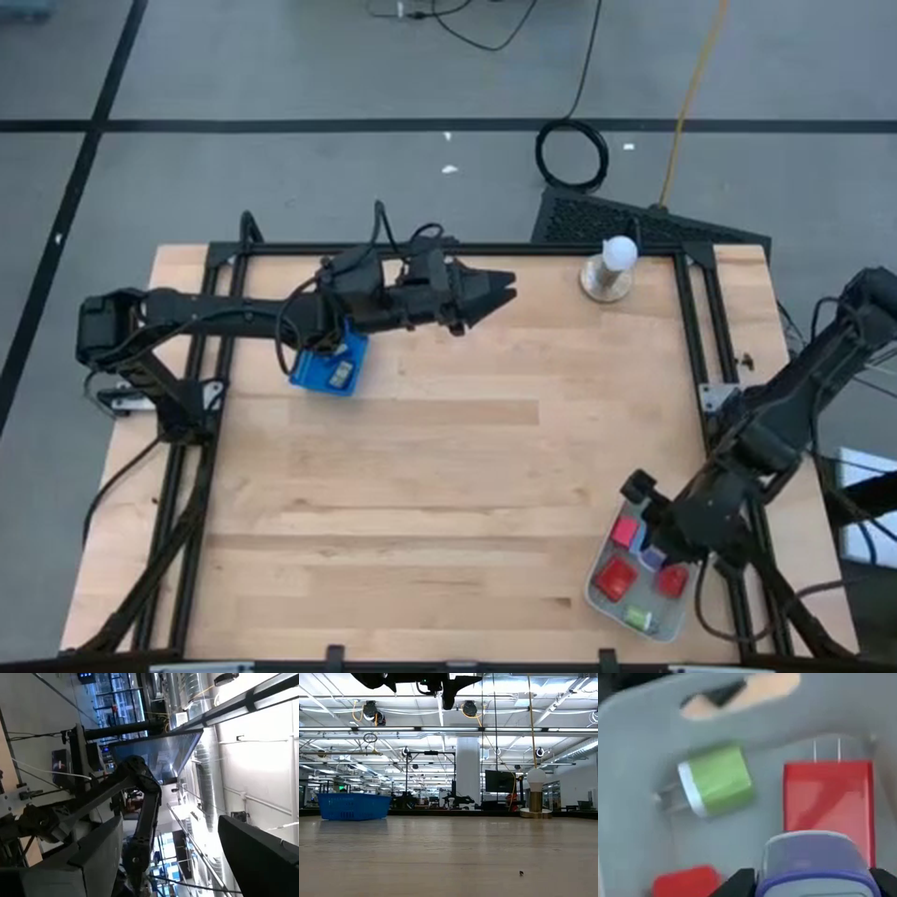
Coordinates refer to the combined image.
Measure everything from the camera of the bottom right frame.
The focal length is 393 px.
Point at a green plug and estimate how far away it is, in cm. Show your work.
Position in the image: (717, 779)
Endpoints: (685, 793), (746, 771)
Span in the image = √((746 − 685)² + (793 − 771)²) = 65 px
True span ≈ 3.5 cm
Distance = focal length × true span / span in the image = 393 × 3.5 / 65 = 21.2 cm
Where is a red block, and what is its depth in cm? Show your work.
Position in the image: (826, 795)
Endpoints: (783, 813), (873, 813)
Span in the image = 873 − 783 = 90 px
True span ≈ 4.2 cm
Distance = focal length × true span / span in the image = 393 × 4.2 / 90 = 18.3 cm
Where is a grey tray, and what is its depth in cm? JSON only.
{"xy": [619, 840], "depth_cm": 16.7}
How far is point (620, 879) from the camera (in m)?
0.157
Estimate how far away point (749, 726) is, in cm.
21.2
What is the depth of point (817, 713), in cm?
21.4
